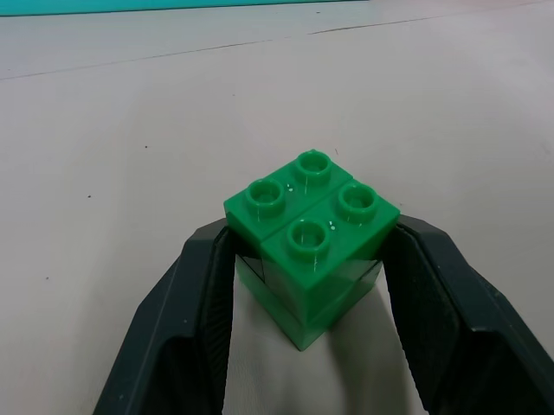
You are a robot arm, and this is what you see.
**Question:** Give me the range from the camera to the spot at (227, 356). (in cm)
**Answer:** 8.6 cm.

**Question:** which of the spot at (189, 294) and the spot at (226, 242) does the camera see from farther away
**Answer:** The spot at (226, 242).

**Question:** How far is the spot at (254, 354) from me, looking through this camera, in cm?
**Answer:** 9.3 cm.

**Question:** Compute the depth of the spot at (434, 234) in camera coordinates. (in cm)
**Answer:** 7.7 cm.

